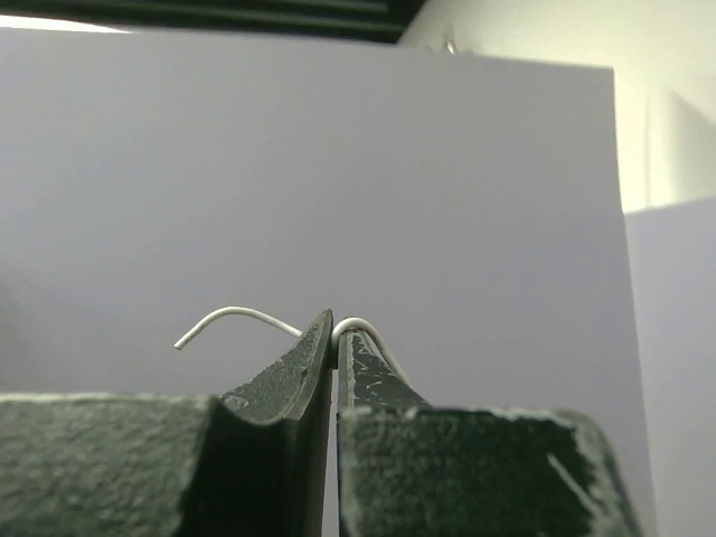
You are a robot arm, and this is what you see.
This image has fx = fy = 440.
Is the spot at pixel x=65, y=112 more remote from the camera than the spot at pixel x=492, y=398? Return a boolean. false
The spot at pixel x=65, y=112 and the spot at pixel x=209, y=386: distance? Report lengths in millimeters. They're about 457 millimetres apart.
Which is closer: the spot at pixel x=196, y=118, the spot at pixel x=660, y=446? The spot at pixel x=196, y=118.
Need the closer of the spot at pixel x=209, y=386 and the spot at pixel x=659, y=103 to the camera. The spot at pixel x=209, y=386, I think.
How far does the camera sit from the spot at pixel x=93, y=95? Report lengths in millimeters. About 631 millimetres.
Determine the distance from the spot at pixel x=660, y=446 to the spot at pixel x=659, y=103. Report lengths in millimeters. Looks like 856 millimetres.
